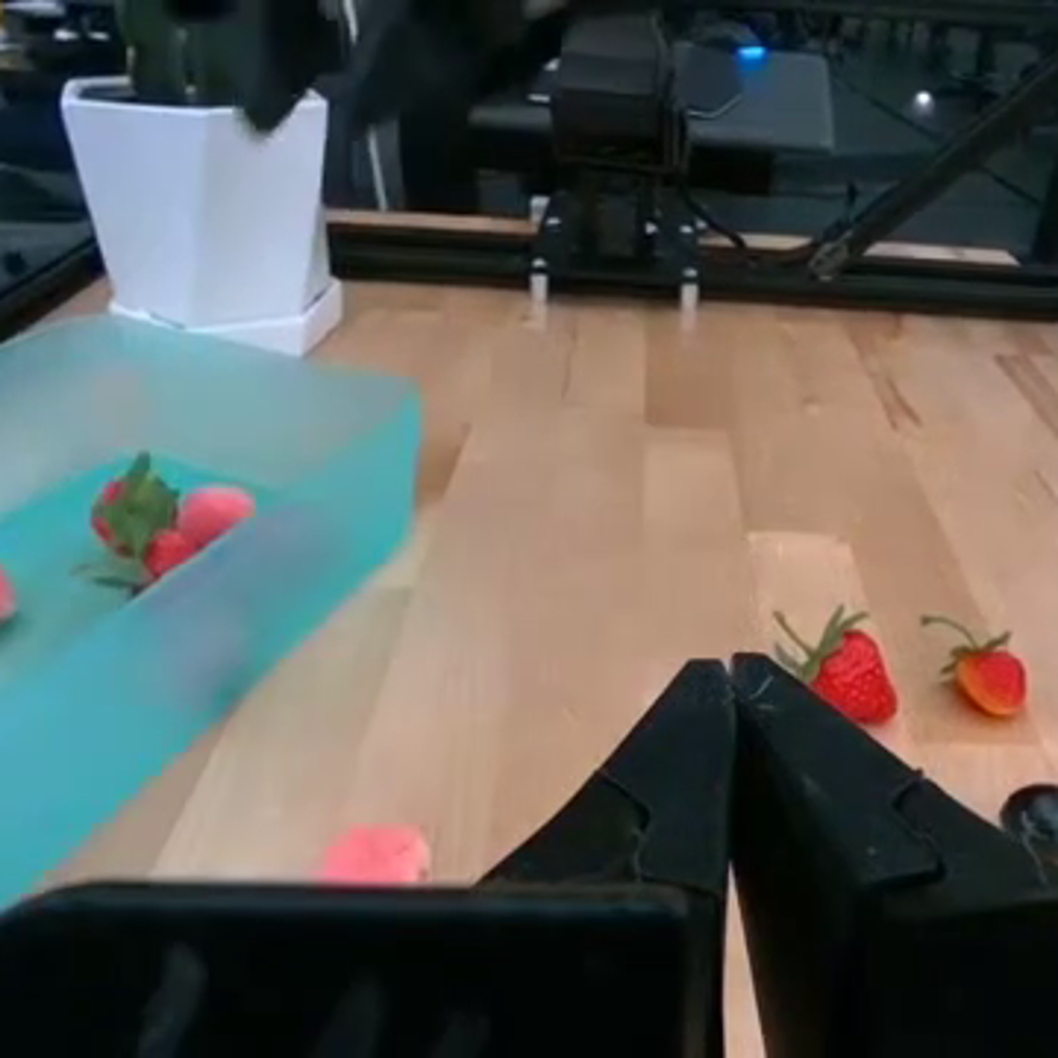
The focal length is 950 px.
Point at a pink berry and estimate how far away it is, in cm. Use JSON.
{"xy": [216, 504], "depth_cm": 38.9}
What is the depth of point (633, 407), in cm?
55.0
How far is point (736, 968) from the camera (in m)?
0.259
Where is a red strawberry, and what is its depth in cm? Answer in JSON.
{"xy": [839, 665], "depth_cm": 32.9}
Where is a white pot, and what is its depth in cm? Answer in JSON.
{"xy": [204, 192], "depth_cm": 50.1}
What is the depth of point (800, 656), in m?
0.373
